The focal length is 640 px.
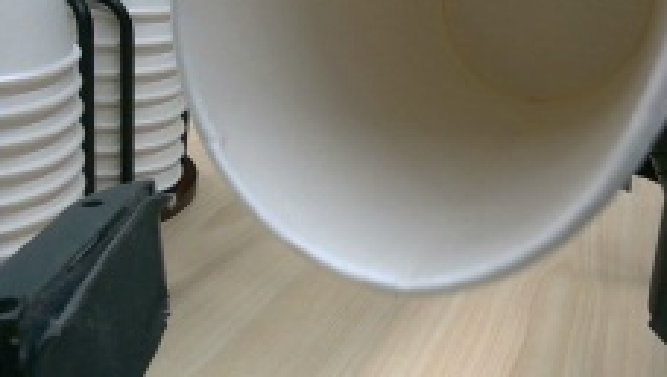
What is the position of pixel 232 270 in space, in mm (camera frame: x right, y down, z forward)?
(-51, 41, 327)

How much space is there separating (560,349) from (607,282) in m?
0.075

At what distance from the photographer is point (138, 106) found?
1.075ft

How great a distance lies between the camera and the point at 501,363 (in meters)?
0.288

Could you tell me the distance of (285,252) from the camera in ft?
1.135

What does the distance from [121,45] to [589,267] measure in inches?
11.10

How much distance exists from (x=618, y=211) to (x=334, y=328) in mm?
242

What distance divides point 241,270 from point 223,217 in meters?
0.052

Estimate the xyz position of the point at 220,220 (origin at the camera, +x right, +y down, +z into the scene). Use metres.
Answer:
(-0.064, 0.018, 0.368)

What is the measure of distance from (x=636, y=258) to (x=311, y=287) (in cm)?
20.3

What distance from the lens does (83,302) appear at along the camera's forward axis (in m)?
0.077

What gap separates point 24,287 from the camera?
2.84 inches

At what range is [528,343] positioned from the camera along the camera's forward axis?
0.990 feet

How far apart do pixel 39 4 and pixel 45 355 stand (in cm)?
20.2

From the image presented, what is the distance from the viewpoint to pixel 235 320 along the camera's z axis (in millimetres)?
295

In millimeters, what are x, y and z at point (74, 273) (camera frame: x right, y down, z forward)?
(-31, 10, 78)

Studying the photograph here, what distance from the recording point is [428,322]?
0.308 m

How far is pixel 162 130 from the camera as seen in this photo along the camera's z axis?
0.349 meters
